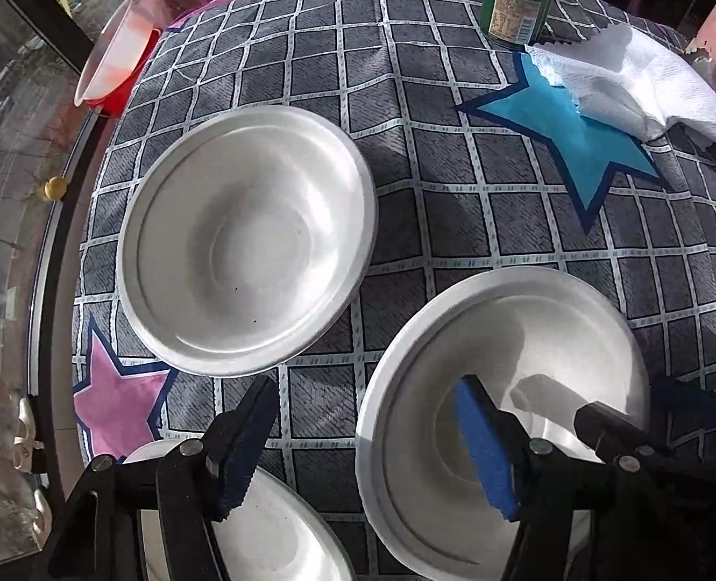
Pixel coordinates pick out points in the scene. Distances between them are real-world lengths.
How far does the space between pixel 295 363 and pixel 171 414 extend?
0.278 ft

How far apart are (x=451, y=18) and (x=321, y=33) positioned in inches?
4.30

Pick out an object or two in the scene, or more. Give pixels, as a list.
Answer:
- white paper towel (637, 86)

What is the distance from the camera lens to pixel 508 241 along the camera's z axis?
0.531 ft

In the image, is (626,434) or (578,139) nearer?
(626,434)

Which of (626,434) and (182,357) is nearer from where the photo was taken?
(626,434)

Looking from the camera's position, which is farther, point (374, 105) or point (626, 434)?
point (374, 105)

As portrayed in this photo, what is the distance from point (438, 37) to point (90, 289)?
0.32 metres

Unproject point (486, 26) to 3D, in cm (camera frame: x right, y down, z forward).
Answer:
(10.1, -21.2, 18.6)

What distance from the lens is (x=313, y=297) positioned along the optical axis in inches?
6.19

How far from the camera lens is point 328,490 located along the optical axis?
150 mm

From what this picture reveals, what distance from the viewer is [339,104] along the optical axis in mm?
189

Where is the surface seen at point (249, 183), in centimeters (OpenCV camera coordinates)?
(-5.9, -5.8, 16.7)

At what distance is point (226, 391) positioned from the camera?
162 millimetres

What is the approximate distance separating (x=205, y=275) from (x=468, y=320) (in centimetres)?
13.5

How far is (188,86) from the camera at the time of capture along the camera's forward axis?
0.21 metres

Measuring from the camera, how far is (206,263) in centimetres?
16.9

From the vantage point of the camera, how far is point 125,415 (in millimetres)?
161
